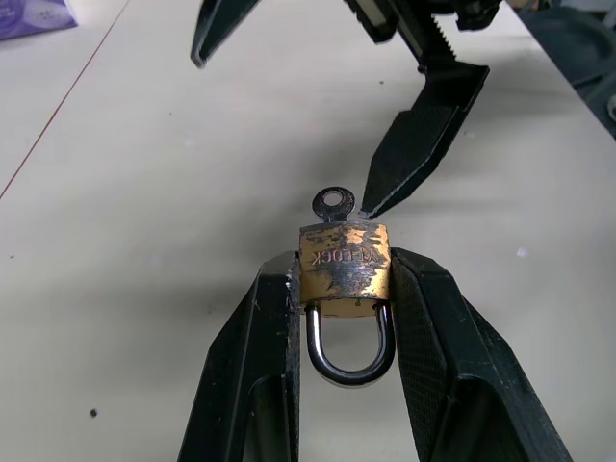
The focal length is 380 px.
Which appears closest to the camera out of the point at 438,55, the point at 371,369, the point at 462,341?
the point at 462,341

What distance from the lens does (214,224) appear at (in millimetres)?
198

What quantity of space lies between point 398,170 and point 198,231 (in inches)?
4.34

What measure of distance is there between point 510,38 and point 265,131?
24.3 centimetres

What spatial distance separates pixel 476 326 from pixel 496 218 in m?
0.15

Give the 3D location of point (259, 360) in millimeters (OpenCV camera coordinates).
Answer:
(-8, 21, 61)

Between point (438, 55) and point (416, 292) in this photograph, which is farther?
point (438, 55)

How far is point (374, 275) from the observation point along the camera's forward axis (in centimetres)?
9.1

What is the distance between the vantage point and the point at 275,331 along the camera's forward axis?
0.215ft

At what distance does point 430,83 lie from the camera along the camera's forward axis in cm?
15.0

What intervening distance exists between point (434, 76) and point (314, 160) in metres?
0.09

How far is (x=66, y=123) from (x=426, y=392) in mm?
287

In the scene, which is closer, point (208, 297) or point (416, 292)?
point (416, 292)

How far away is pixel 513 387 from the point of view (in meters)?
0.06

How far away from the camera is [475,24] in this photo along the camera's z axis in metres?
0.13

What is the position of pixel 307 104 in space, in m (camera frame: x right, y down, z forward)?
(0.000, -0.089, 0.262)

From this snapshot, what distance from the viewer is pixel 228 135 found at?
24.3 centimetres

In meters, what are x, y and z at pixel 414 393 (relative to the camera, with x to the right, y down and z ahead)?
(0.021, 0.032, 0.075)

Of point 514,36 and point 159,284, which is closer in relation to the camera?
point 159,284

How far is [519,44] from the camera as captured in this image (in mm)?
320

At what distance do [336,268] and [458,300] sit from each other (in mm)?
30

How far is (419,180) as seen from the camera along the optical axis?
0.435 ft

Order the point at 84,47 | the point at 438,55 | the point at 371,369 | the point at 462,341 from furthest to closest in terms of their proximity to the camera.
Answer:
the point at 84,47 > the point at 438,55 > the point at 371,369 > the point at 462,341
